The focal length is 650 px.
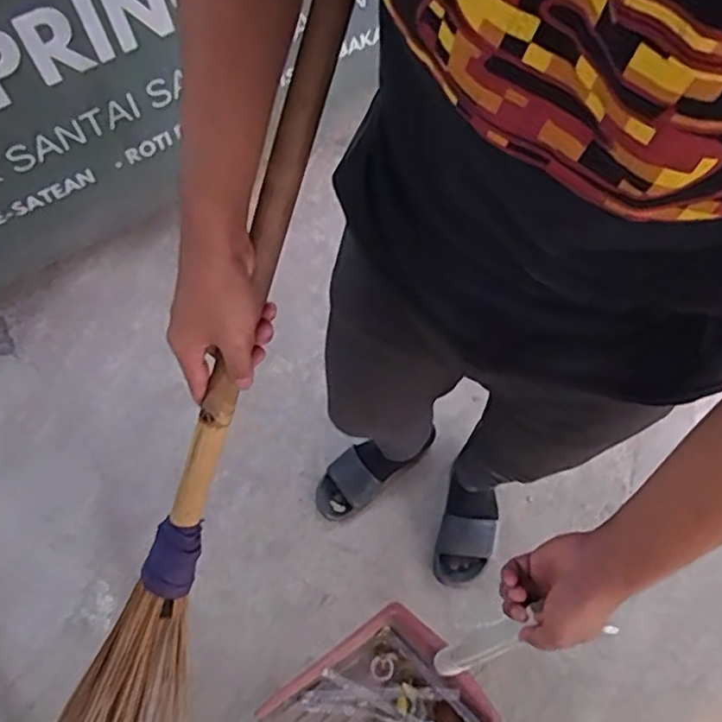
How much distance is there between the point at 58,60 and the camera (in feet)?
4.12

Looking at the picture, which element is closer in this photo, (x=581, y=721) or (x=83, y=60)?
(x=581, y=721)

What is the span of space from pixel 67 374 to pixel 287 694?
2.939 ft

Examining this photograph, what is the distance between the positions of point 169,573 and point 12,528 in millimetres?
874

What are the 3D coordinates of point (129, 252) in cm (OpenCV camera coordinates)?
(-55.8, -25.8, 159.2)

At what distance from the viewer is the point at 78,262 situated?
62.25 inches

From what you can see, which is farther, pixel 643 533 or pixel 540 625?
pixel 540 625

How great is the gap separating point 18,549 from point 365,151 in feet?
3.84

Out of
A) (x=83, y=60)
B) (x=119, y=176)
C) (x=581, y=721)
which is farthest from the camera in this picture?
(x=119, y=176)

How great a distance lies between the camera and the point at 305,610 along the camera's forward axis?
124.3 cm

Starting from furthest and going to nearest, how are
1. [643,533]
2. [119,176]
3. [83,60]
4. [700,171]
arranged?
[119,176], [83,60], [643,533], [700,171]

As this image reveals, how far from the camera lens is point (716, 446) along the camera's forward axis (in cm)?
42.1

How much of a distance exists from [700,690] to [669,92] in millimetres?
1293

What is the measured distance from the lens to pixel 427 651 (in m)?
0.94

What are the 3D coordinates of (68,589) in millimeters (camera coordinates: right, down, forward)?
(-579, 454, 1276)

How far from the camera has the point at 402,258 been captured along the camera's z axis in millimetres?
503

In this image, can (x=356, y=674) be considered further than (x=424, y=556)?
No

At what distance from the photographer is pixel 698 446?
1.429 ft

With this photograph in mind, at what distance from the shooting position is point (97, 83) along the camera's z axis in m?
1.31

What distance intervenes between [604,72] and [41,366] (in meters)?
1.50

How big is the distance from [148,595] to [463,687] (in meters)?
0.54

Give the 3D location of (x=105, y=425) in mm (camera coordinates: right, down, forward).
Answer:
(-553, 141, 1414)

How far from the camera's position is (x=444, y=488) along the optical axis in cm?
131.0
